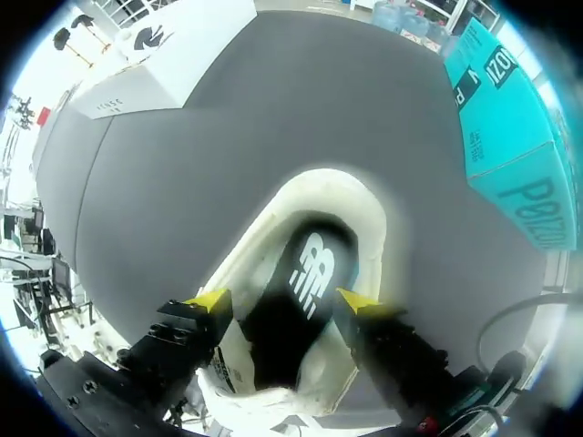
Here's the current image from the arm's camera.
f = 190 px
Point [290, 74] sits 19.5 centimeters from the camera.
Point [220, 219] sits 18.6 centimeters from the camera.
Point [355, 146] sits 18.0 centimeters from the camera.
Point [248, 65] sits 20.3 centimeters from the camera.
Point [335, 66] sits 19.1 centimeters from the camera.
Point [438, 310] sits 15.4 centimeters from the camera.
